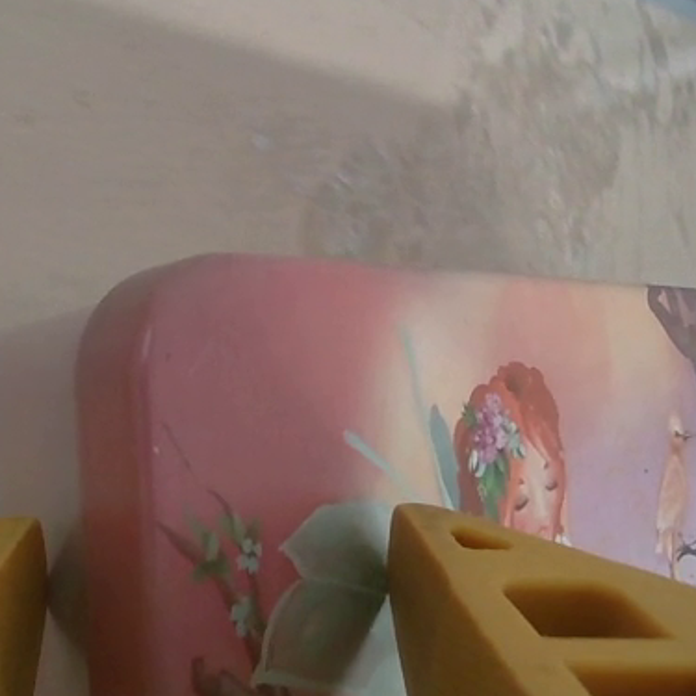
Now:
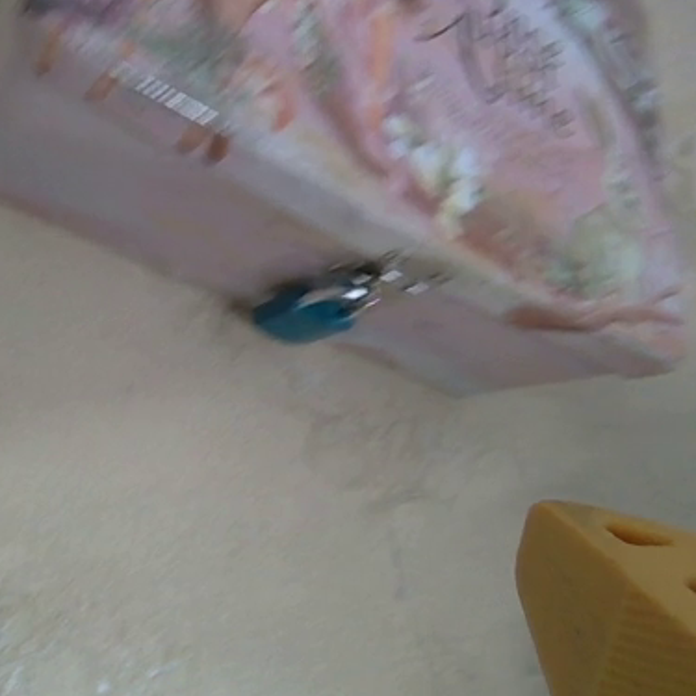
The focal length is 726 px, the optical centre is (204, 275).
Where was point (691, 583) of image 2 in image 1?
on the gripper
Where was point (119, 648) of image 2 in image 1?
out of view
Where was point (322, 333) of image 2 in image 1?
out of view
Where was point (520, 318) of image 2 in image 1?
out of view
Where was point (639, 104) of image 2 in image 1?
out of view
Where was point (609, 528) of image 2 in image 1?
on the gripper
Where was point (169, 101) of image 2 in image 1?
out of view
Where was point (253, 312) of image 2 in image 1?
out of view
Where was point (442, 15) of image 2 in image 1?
out of view
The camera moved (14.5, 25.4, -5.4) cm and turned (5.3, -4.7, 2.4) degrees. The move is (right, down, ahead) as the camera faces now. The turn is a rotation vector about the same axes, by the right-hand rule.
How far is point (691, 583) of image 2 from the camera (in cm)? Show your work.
Match in image 1: it moves with the camera, so can't triangulate
Depth by eye ≈ 6.9 cm
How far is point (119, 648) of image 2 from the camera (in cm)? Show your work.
Match in image 1: out of view, so can't triangulate
Depth by eye ≈ 20.6 cm
